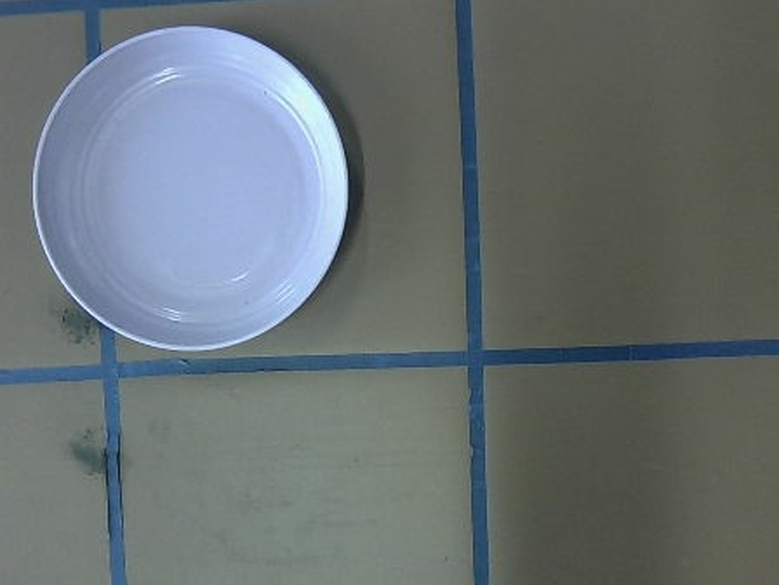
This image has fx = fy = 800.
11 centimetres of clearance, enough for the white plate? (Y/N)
N
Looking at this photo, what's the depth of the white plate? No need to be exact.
roughly 52 centimetres
